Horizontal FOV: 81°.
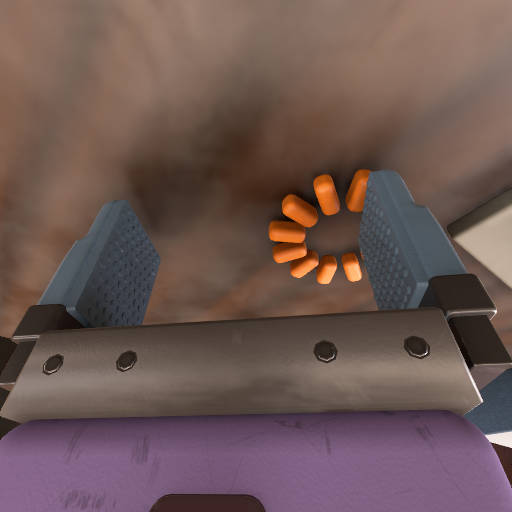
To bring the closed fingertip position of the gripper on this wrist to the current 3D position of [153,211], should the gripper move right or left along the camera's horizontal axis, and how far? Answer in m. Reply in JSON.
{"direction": "left", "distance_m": 0.047}

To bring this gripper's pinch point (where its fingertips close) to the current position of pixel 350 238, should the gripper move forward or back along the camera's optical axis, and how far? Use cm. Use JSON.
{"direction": "forward", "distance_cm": 2.7}

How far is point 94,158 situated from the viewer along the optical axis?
12.3 cm

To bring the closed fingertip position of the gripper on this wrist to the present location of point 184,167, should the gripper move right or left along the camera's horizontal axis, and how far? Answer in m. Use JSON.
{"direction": "left", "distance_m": 0.027}

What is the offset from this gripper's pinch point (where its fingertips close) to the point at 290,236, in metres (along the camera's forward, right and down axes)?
(0.012, 0.019, 0.006)

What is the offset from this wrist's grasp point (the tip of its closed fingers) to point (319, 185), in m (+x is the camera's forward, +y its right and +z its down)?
(-0.008, 0.029, -0.014)

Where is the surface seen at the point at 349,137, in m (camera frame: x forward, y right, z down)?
(0.116, 0.036, -0.046)

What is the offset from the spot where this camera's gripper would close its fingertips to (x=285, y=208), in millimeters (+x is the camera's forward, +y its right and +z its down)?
(1, 16, -6)

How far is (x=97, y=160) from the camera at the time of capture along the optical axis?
12.4 centimetres

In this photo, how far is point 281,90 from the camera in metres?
0.103

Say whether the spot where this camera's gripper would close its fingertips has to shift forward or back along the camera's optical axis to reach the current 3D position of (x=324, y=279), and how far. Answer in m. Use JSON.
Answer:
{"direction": "forward", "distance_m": 0.037}

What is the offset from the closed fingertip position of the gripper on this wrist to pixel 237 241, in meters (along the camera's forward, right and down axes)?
(0.029, -0.007, 0.007)

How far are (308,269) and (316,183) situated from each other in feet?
0.171

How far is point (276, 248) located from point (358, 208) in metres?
0.046

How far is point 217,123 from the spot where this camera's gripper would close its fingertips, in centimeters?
4.1

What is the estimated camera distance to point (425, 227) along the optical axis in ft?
0.288

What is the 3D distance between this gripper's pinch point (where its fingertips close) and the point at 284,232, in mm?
20

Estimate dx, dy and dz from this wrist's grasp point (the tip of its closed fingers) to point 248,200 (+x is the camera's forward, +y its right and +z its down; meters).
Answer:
(0.008, -0.001, -0.011)

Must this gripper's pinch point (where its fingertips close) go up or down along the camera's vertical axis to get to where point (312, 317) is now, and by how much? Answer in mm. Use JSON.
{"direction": "down", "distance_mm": 29}

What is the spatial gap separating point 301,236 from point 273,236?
0.044 ft
